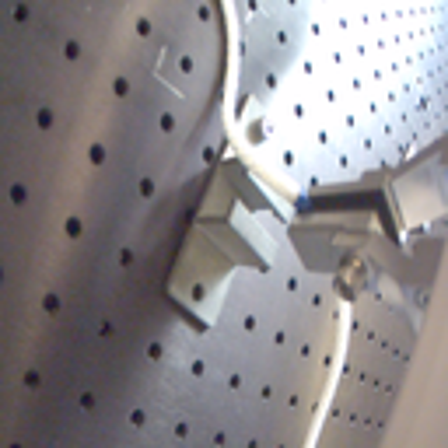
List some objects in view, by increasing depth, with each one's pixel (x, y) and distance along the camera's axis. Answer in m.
- metal bracket: [225, 232], 0.155 m
- metal bolt: [264, 127], 0.185 m

